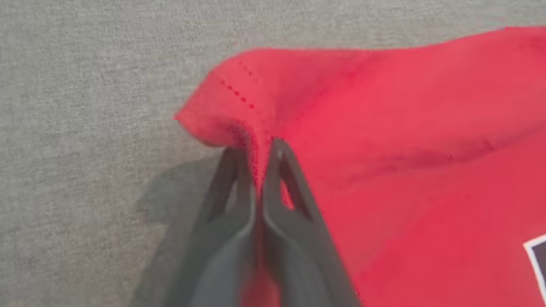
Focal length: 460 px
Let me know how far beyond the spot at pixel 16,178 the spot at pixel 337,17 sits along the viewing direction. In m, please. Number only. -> 0.060
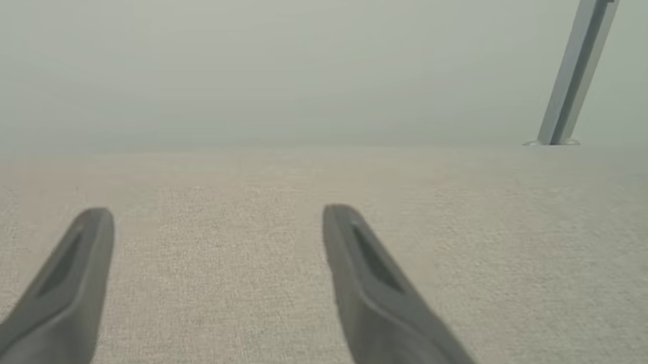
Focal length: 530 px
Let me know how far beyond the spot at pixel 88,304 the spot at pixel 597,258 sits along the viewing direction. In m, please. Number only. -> 0.322
